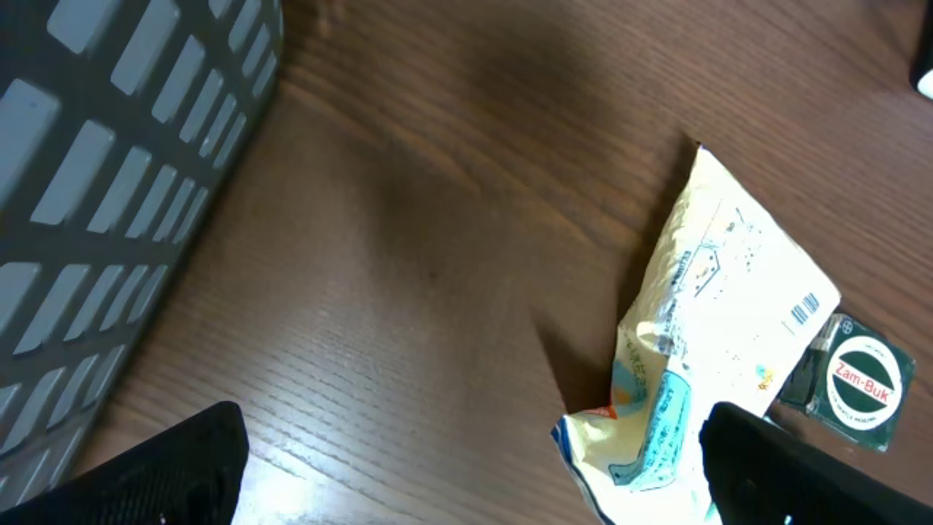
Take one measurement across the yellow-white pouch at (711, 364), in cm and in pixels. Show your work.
Real size ≈ 9.8 cm
Edges: (622, 318), (772, 396)
Size in the image = √((772 - 622)² + (396 - 318)²) = 169 px
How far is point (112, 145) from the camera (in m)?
0.123
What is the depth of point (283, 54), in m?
0.261
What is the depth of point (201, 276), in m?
0.247
